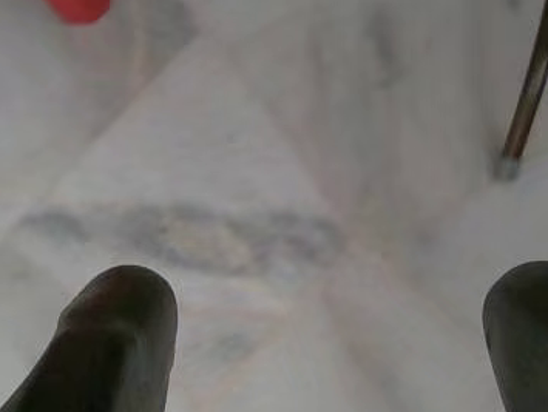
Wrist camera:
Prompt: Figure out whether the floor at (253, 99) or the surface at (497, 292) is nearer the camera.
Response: The surface at (497, 292), I think.

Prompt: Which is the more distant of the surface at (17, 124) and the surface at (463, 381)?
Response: The surface at (17, 124) sits farther back.

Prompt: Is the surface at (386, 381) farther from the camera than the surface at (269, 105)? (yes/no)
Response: No

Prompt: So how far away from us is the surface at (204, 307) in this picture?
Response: Roughly 26.1 inches from the viewpoint.

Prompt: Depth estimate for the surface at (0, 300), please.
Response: Looks like 27.5 inches.

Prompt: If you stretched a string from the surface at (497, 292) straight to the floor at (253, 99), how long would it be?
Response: Best guess: 26.3 inches.

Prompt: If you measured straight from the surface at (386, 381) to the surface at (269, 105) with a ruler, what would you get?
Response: approx 13.4 inches

